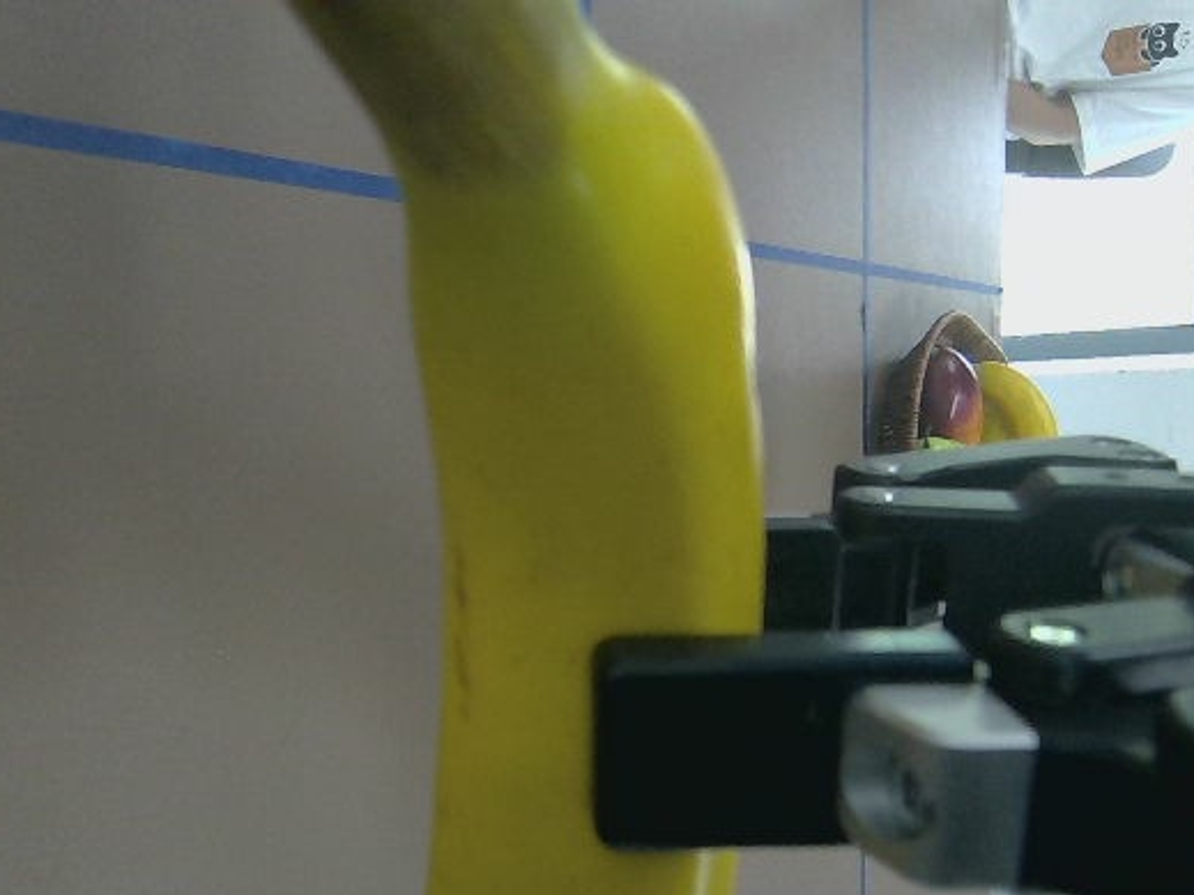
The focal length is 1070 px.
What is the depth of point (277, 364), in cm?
43.6
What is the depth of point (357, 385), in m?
0.469
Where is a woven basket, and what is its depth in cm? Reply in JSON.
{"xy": [955, 332], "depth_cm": 96.3}
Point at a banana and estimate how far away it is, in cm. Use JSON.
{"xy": [583, 288], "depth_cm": 10.9}
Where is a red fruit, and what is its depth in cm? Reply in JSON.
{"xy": [951, 412], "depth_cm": 92.2}
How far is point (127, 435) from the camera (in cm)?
38.7
